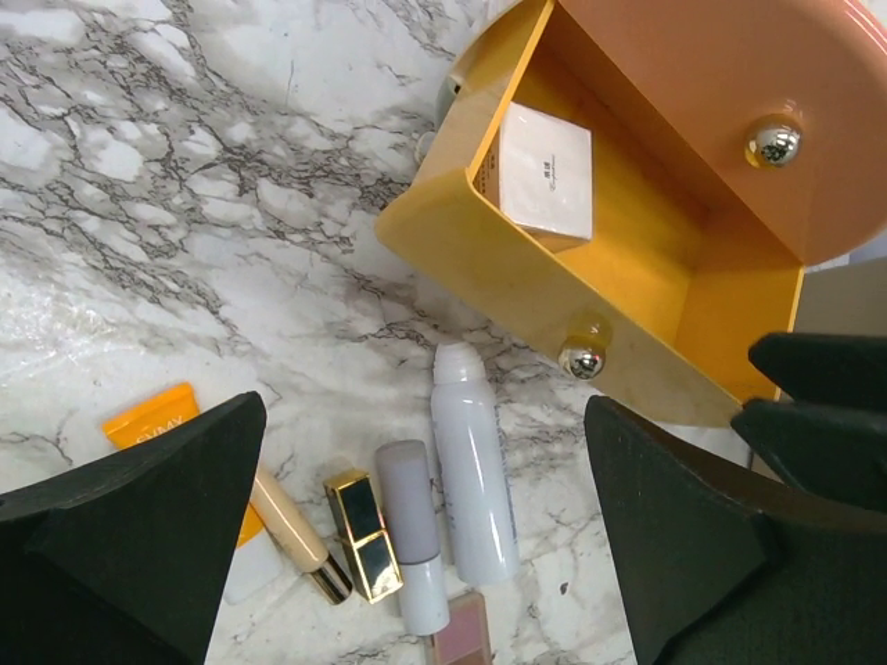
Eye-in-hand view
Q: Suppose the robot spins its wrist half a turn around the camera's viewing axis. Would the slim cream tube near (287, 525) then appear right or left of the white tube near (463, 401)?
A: right
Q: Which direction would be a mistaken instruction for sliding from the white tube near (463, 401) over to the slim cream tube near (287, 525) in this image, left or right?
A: right
